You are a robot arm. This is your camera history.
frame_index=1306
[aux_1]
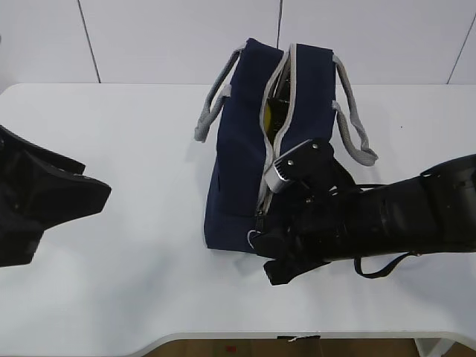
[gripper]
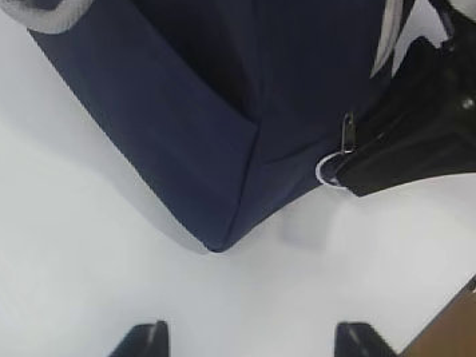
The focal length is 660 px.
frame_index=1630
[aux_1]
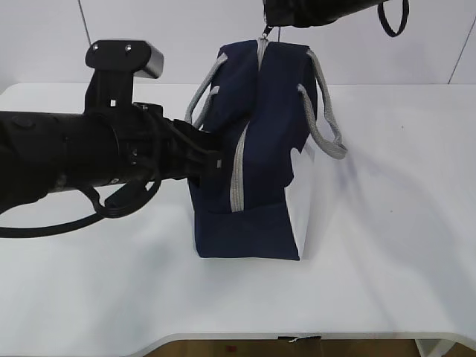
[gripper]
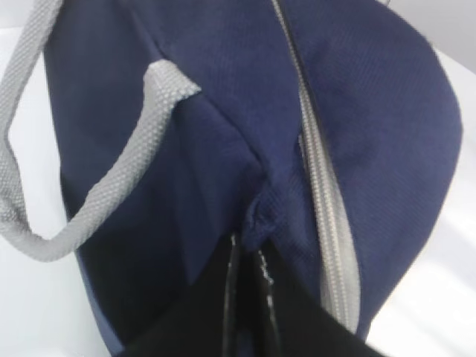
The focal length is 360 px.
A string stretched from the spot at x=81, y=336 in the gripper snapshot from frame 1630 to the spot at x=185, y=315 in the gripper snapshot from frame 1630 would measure 21.2 cm.
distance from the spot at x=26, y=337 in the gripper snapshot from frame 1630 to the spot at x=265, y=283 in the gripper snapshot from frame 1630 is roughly 22.3 cm
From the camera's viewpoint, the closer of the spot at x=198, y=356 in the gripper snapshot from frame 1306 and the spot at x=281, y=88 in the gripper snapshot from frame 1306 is the spot at x=281, y=88 in the gripper snapshot from frame 1306.
